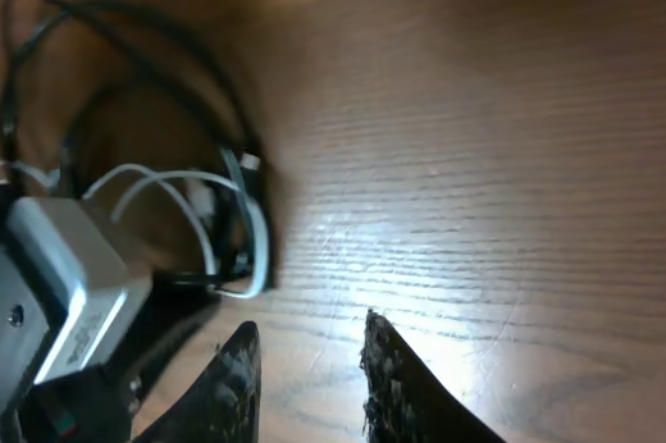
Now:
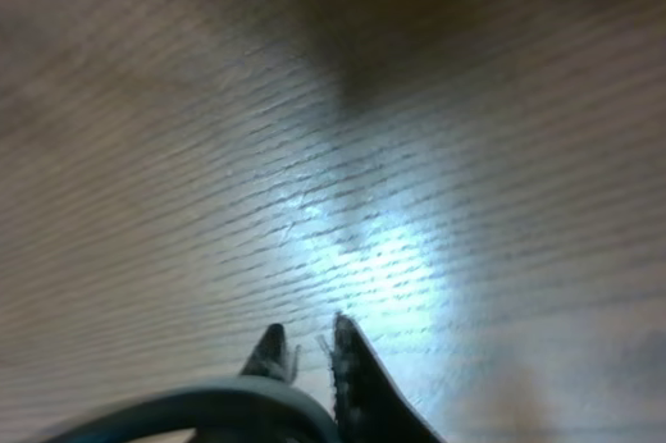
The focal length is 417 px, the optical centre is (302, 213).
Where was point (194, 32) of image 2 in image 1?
[513, 36]
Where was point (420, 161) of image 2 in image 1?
[648, 189]
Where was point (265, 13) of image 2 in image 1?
[580, 40]
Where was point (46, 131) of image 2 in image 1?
[344, 73]
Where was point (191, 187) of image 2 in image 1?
[441, 153]
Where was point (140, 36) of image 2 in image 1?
[468, 26]
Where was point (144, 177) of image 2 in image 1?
[405, 133]
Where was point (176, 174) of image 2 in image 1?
[434, 139]
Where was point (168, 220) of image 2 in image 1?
[404, 174]
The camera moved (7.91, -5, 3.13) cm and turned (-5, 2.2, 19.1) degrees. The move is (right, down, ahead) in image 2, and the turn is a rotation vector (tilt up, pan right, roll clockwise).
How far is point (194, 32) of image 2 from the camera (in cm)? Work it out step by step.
In image 1: (513, 36)
Lens distortion: small
Without the rotation = (513, 36) rotated by (5, -2.2, -19.1) degrees = (426, -65)
Parallax in x = 426 - 194 = 232 px
Pixels from centre = 426 - 302 = 124 px
Depth = (focal length * move right - pixels from centre * move ahead) / parallax = (417 * 7.91 - 124 * 3.13) / 232 = (3298.47 - 388.12) / 232 = 2910.35 / 232 = 12.5 cm
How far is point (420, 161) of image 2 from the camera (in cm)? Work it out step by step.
In image 1: (648, 189)
Lens distortion: small
Without the rotation = (648, 189) rotated by (5, -2.2, -19.1) degrees = (596, 45)
Parallax in x = 596 - 420 = 176 px
Pixels from centre = 596 - 302 = 294 px
Depth = (focal length * move right - pixels from centre * move ahead) / parallax = (417 * 7.91 - 294 * 3.13) / 176 = (3298.47 - 920.22) / 176 = 2378.25 / 176 = 13.5 cm
